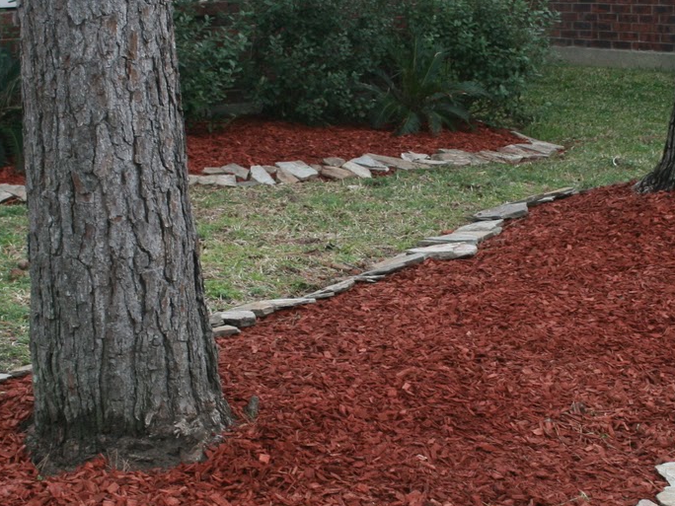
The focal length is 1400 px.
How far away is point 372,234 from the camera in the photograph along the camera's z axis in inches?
279

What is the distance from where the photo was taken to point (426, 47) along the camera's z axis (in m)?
9.75

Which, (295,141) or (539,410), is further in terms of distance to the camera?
(295,141)

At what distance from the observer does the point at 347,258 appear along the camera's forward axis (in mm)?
6615

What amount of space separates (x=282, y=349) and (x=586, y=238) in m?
1.80

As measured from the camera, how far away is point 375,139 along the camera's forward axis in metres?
9.62

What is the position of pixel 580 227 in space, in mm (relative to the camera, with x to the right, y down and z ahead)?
(1088, -115, 6223)

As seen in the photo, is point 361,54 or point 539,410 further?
point 361,54

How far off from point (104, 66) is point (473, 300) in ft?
7.14

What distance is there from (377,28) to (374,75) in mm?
507

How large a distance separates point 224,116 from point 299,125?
0.53 metres

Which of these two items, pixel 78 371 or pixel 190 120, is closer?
pixel 78 371

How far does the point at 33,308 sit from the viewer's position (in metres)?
3.85

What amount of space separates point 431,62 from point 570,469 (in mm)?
6101

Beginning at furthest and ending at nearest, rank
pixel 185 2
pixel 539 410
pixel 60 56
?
pixel 185 2 > pixel 539 410 > pixel 60 56

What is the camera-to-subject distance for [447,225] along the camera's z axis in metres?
7.21

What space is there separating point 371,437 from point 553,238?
238 cm

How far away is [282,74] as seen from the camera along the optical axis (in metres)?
9.72

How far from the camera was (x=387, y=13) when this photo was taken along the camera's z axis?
10.0m

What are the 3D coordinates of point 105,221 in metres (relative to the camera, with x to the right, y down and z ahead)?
(-0.61, -0.08, 3.67)

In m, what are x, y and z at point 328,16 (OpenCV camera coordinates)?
(-0.06, -1.64, 9.70)

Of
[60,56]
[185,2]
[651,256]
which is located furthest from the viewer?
[185,2]

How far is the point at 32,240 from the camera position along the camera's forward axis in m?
3.77
